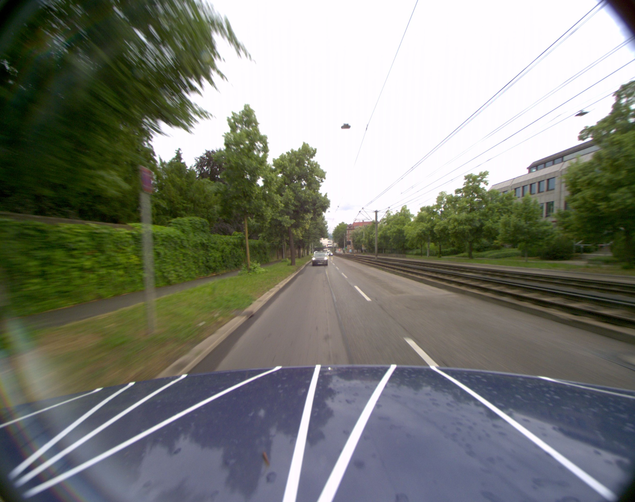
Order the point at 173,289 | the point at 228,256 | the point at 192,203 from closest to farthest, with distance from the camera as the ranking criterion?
the point at 173,289
the point at 228,256
the point at 192,203

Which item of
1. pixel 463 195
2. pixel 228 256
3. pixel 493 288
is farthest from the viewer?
pixel 463 195

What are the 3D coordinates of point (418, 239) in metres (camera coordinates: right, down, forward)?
(20.48, -2.87, 45.97)

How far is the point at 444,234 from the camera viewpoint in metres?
32.2

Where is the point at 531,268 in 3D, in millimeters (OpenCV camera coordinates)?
(18469, 1327, 19337)

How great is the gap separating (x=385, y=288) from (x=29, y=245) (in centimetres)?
1110

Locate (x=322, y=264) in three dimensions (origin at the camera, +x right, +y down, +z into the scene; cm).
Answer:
(40, 134, 2623)

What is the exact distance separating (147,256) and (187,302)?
16.6ft

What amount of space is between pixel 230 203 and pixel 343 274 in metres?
8.58

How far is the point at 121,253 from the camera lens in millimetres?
8337

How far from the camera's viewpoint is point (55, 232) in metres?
6.30

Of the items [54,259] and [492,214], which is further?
[492,214]

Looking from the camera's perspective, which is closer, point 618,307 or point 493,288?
point 618,307

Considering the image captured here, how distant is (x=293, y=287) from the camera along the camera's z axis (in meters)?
10.5

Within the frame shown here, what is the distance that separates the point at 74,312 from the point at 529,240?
31.3m

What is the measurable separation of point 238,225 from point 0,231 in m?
39.1

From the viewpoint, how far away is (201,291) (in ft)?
28.1

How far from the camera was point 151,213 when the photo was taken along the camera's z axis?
1745cm

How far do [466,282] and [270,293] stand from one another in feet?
30.3

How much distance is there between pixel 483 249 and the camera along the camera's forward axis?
37.5 m

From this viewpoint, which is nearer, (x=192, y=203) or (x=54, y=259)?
(x=54, y=259)

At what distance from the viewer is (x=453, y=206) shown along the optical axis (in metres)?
32.1

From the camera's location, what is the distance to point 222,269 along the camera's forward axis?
1643 centimetres
